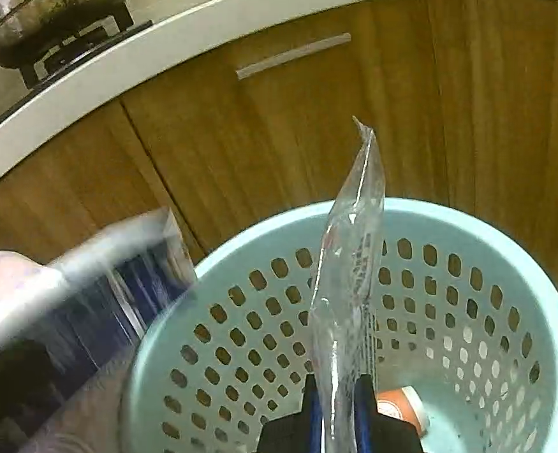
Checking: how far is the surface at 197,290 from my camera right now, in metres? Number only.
0.286
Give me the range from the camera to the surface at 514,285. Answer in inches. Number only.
7.8
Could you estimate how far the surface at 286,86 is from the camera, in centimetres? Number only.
45.8
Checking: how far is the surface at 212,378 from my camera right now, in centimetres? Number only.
29.6
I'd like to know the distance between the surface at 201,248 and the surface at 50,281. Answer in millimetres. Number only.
371
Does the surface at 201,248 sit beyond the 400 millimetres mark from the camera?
yes
